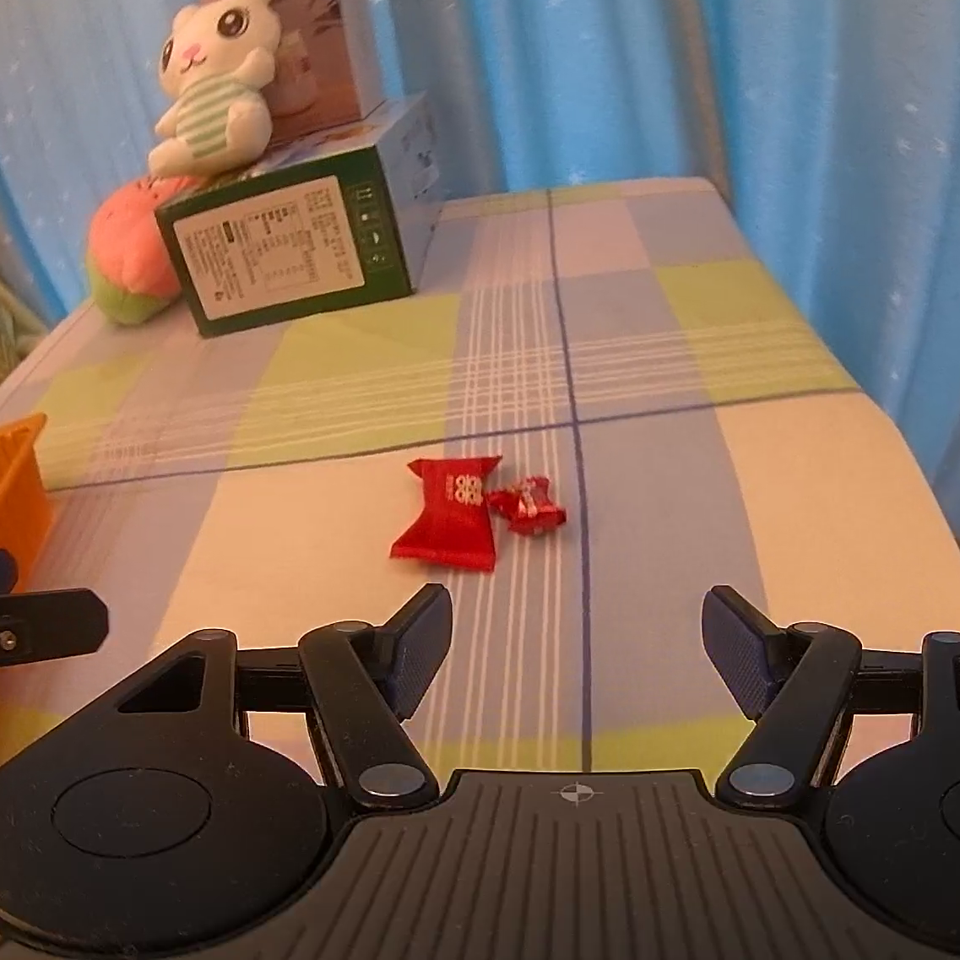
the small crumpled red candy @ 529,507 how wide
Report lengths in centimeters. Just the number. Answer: 2.6
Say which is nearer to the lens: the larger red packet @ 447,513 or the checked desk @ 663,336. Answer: larger red packet
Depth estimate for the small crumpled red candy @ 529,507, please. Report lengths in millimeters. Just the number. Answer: 280
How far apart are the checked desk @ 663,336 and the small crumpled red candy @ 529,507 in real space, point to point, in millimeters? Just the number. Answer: 169
